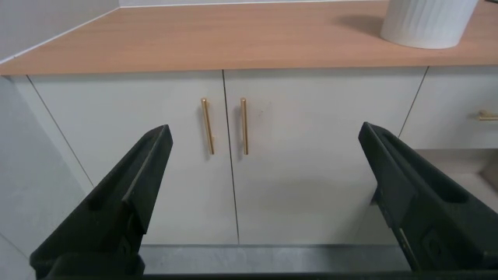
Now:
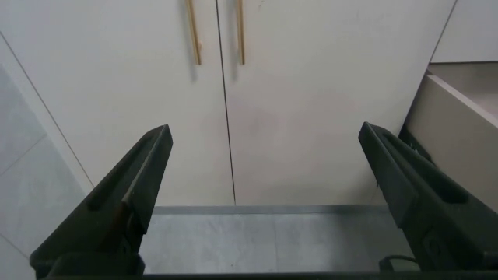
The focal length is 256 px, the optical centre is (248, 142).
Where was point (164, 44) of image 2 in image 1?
[184, 137]
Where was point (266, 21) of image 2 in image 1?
[265, 123]
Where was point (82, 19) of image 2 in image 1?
[121, 122]
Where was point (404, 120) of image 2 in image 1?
[378, 186]
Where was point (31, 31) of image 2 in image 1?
[82, 129]
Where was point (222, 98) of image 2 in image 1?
[230, 171]
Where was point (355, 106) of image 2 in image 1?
[337, 176]
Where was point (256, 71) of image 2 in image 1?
[257, 154]
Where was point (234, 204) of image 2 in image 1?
[238, 243]
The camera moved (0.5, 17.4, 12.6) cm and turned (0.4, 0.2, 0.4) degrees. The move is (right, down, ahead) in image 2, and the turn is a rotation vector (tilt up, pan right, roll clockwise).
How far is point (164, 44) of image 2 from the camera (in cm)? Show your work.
In image 1: (184, 137)
Lens distortion: small
With the camera's turn undone = (184, 137) rotated by (-0.4, -0.2, -0.4) degrees = (183, 139)
Parallax in y = 139 - 44 = 95 px
Pixels from centre = 139 - 142 = -3 px
Depth = (focal length · move down - pixels from centre · move ahead) / parallax = (256 · 17.4 - (-3) · 12.6) / 95 = (4454.4 - (-37.8)) / 95 = 4492.2 / 95 = 47.3 cm
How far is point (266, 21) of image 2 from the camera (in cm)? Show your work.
In image 1: (265, 123)
Lens distortion: small
With the camera's turn undone = (265, 123) rotated by (-0.4, -0.2, -0.4) degrees = (264, 125)
Parallax in y = 125 - 21 = 104 px
Pixels from centre = 125 - 142 = -17 px
Depth = (focal length · move down - pixels from centre · move ahead) / parallax = (256 · 17.4 - (-17) · 12.6) / 104 = (4454.4 - (-214.2)) / 104 = 4668.6 / 104 = 44.9 cm
